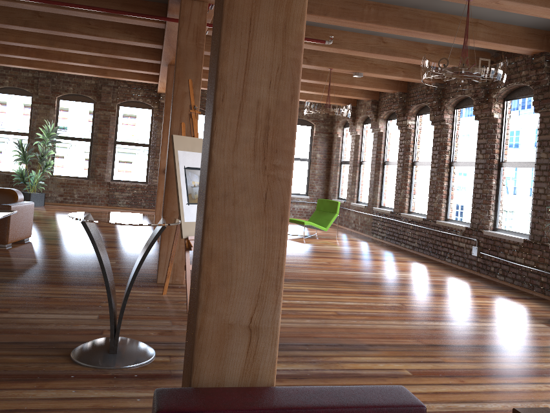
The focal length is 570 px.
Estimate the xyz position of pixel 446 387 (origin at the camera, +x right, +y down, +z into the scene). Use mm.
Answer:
(1118, 1175, 3784)

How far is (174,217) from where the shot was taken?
6.25 m

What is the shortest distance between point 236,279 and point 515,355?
3.52m

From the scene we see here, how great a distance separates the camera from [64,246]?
8.27 m

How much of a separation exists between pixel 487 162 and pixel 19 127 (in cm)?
1145

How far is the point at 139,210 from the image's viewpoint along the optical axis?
15.0 metres

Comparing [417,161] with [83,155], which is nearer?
[417,161]

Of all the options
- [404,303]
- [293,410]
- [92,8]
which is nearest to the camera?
[293,410]

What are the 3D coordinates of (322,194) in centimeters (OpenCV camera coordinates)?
(134, -34, 1624)

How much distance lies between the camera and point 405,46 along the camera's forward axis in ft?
26.9

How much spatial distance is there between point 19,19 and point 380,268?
6.50 meters

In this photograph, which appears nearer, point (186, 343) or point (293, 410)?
point (293, 410)

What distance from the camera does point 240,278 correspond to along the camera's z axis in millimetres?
1951

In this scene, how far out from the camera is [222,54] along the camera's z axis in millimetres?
1878

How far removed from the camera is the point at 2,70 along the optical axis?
14.2 meters

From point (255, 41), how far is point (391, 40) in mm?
6769

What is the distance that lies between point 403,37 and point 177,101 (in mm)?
3709

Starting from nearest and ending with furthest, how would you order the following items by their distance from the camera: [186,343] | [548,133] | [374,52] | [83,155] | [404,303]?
[186,343] → [404,303] → [548,133] → [374,52] → [83,155]

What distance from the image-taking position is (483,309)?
6.25m

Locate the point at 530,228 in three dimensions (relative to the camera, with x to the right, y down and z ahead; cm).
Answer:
(344, 29, 762)

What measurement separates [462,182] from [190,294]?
8236 millimetres

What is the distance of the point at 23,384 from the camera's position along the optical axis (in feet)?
11.0

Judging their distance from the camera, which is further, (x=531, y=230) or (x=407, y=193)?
(x=407, y=193)
